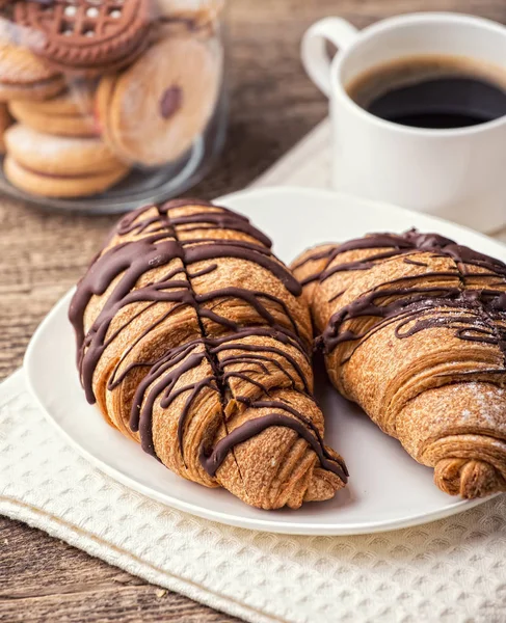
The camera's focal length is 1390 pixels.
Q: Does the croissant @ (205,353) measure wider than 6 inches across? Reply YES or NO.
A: NO
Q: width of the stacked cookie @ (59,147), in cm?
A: around 5.7 centimetres
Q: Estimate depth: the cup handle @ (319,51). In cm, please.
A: around 64.8 centimetres
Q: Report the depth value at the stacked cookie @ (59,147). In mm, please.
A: around 610 millimetres
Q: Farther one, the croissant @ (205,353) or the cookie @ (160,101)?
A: the cookie
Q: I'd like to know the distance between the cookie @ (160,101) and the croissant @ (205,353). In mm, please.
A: around 162 millimetres
